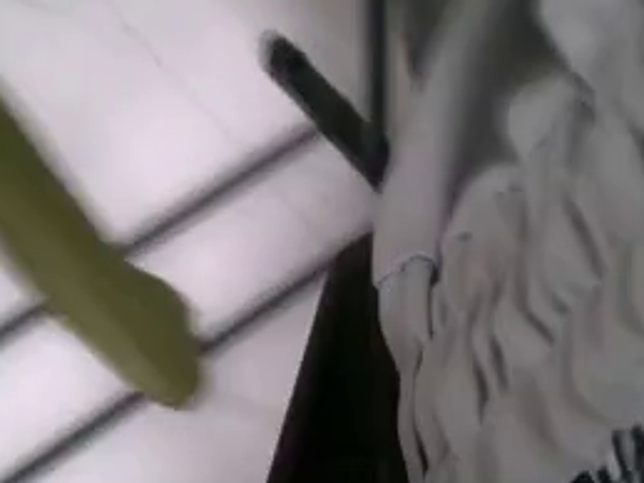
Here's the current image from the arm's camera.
What's the camera depth reading for the point at (142,245), in centimetres? Use a full sentence. The point at (142,245) is at a depth of 84.2 cm.
From where the camera sits, does the point at (160,65) lie nearer than the point at (128,439)? No
What's the 3D distance the point at (128,439) to the point at (142,245), in centimetres? Use a full sentence. The distance of the point at (128,439) from the point at (142,245) is about 20.3 cm.
the depth at the point at (38,3), in centimetres? Use a full sentence. Measured from the camera, the point at (38,3) is 100.2 cm away.
distance camera the point at (252,130)
Measure in centimetres. Use a full sentence. The point at (252,130) is at a depth of 89.8 cm.
